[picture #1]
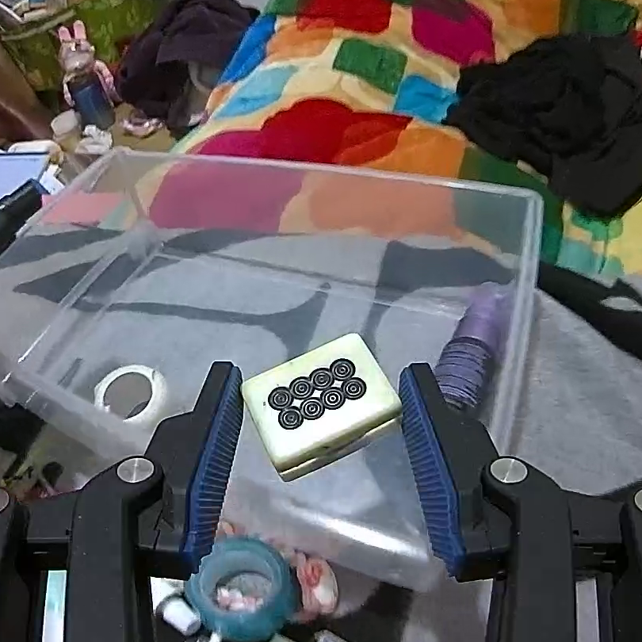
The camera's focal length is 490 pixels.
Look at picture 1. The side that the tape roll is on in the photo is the left.
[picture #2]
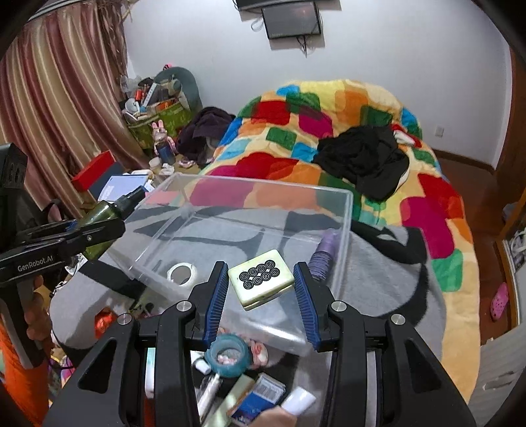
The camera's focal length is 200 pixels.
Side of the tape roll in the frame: left.
